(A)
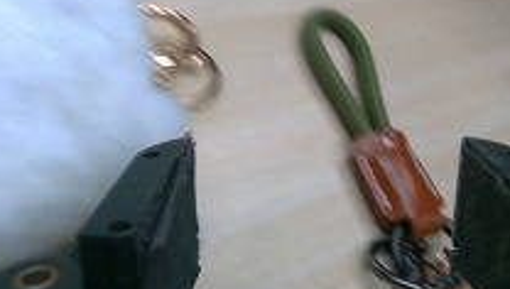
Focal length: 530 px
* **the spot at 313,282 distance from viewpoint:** 16 cm.
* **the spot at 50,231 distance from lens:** 12 cm.
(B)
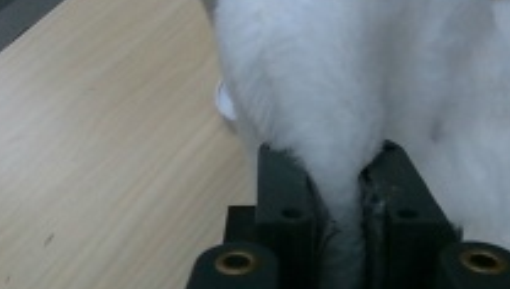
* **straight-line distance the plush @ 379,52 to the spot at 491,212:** 5 cm.
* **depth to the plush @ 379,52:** 11 cm.
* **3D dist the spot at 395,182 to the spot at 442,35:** 5 cm.
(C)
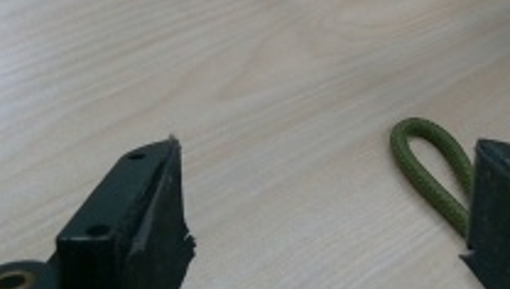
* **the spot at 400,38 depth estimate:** 28 cm.
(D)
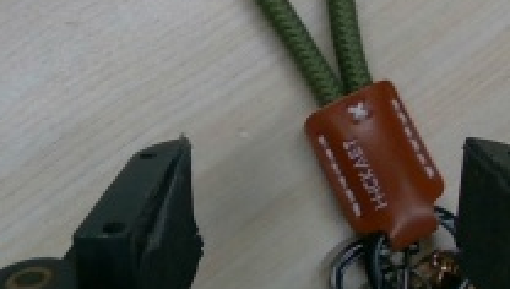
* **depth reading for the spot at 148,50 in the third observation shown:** 26 cm.
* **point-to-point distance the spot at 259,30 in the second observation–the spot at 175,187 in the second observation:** 26 cm.
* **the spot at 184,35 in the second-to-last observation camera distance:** 27 cm.
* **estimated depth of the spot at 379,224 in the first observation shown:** 18 cm.
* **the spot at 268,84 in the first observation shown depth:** 20 cm.
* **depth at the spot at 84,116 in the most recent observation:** 13 cm.
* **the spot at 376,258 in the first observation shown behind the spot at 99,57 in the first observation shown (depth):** 3 cm.
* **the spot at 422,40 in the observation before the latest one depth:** 28 cm.
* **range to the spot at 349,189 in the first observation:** 18 cm.
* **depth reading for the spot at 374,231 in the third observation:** 20 cm.
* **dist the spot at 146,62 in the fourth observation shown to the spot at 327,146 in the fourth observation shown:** 5 cm.
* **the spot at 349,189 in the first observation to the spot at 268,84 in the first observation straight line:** 5 cm.
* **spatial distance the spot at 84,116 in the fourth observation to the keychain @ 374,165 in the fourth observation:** 7 cm.
